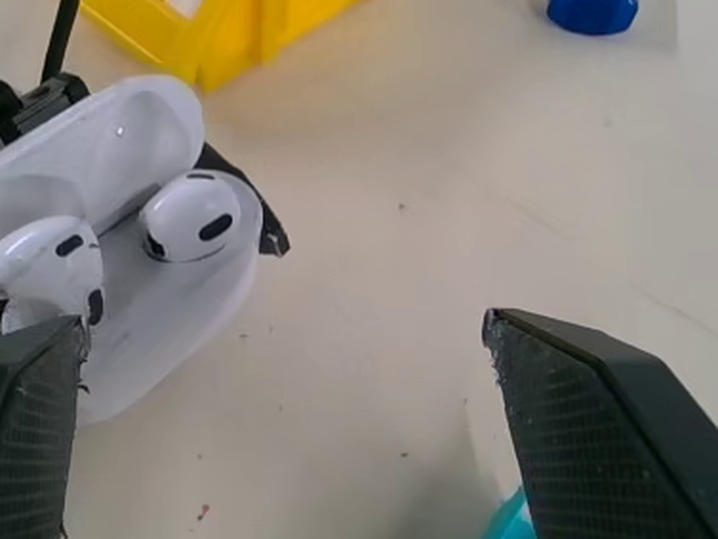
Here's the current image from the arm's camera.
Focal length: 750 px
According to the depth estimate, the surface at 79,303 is 5 inches from the camera.
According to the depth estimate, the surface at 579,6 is 17 inches from the camera.
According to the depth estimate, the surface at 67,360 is 4 inches from the camera.
